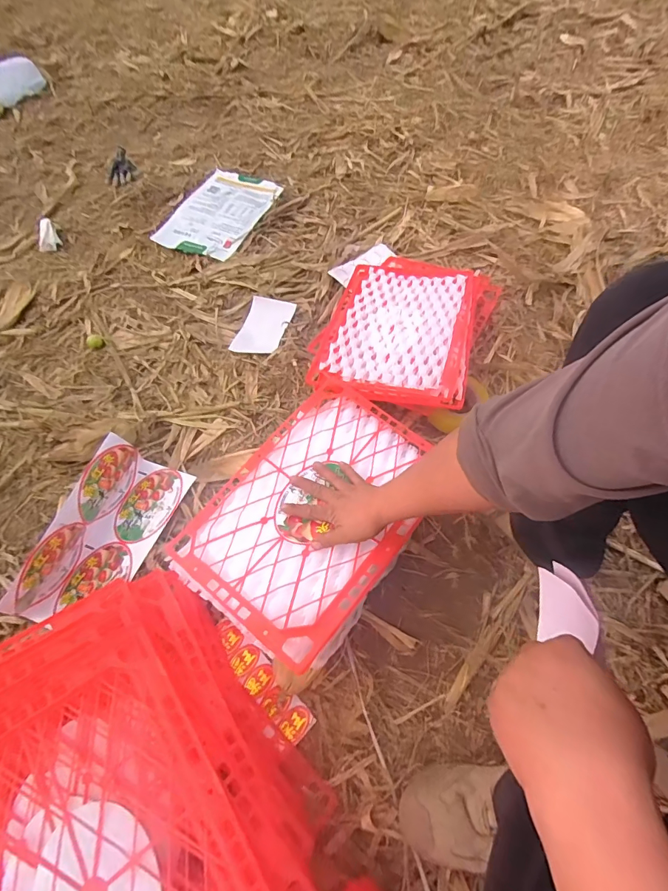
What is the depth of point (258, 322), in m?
1.06
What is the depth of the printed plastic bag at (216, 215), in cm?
131.4
